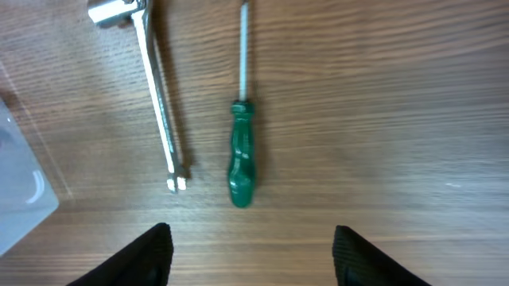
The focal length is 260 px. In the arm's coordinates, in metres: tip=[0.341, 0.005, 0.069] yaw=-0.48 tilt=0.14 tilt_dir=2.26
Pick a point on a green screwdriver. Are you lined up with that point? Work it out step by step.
Green screwdriver: pixel (242, 168)
Where the gripper would land: (269, 148)
Offset right in the picture ~ -0.015 m
Offset up in the picture ~ -0.007 m
Picture right, in the arm's axes = (cos(yaw), sin(yaw)) = (cos(-0.48), sin(-0.48)) = (0.887, -0.462)
Picture up, in the arm's axes = (-sin(yaw), cos(yaw)) = (0.462, 0.887)
Move = offset right * picture right + offset up * picture up = -0.015 * (0.887, -0.462) + (-0.007) * (0.462, 0.887) = (-0.017, 0.001) m
Goal = tip + move = (0.341, 0.005) + (-0.017, 0.001) = (0.324, 0.006) m
Length of the move = sqrt((-0.017)**2 + 0.001**2) = 0.017 m
Lined up (within 0.02 m)? 0.017 < 0.02, so yes
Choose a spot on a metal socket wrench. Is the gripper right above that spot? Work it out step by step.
Metal socket wrench: pixel (110, 12)
Where the gripper would land: (269, 148)
Offset right in the picture ~ -0.089 m
Offset up in the picture ~ 0.082 m
Picture right, in the arm's axes = (cos(yaw), sin(yaw)) = (cos(-0.48), sin(-0.48)) = (0.887, -0.462)
Picture up, in the arm's axes = (-sin(yaw), cos(yaw)) = (0.462, 0.887)
Move = offset right * picture right + offset up * picture up = -0.089 * (0.887, -0.462) + 0.082 * (0.462, 0.887) = (-0.041, 0.114) m
Goal = tip + move = (0.341, 0.005) + (-0.041, 0.114) = (0.300, 0.119) m
Length of the move = sqrt((-0.041)**2 + 0.114**2) = 0.121 m
Lined up (within 0.02 m)? 0.121 >= 0.02, so no
